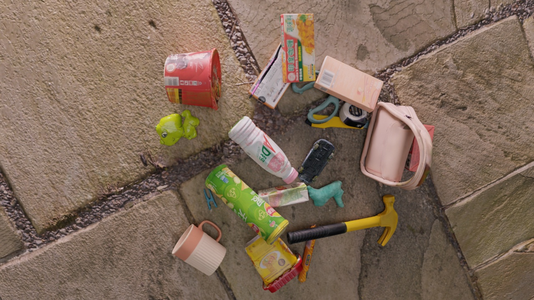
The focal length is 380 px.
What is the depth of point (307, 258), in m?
0.990
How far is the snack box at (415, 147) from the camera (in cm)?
95.1
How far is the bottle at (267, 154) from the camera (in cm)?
93.9
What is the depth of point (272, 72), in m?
0.926
